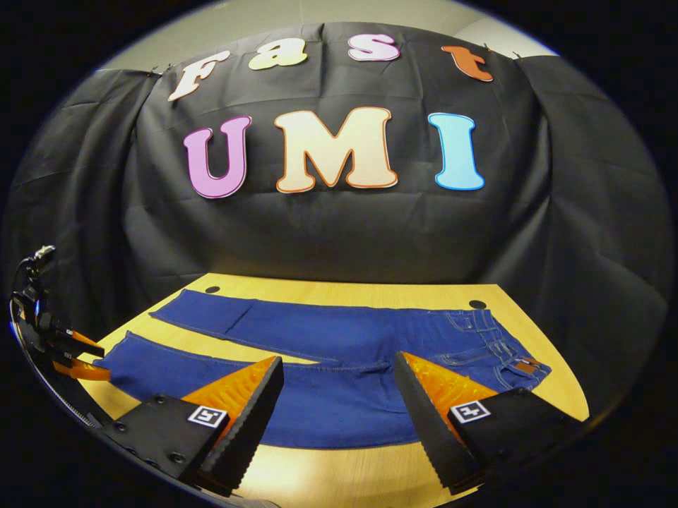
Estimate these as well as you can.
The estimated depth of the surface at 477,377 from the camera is 29 centimeters.
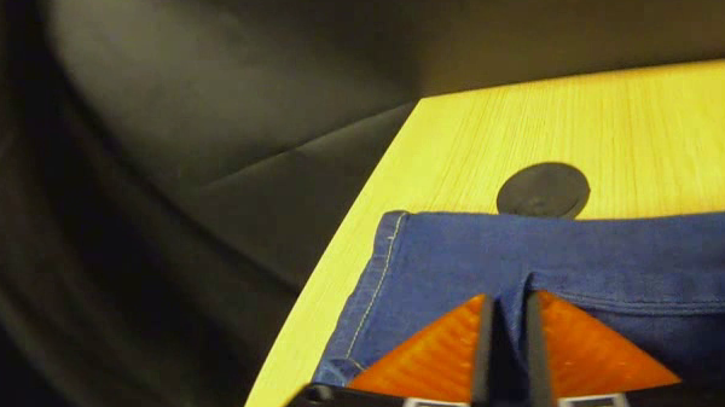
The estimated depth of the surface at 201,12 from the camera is 33 centimeters.
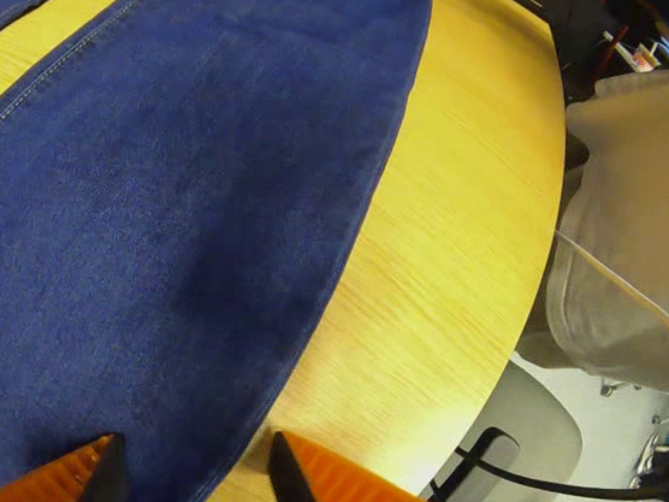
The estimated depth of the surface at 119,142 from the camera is 14 centimeters.
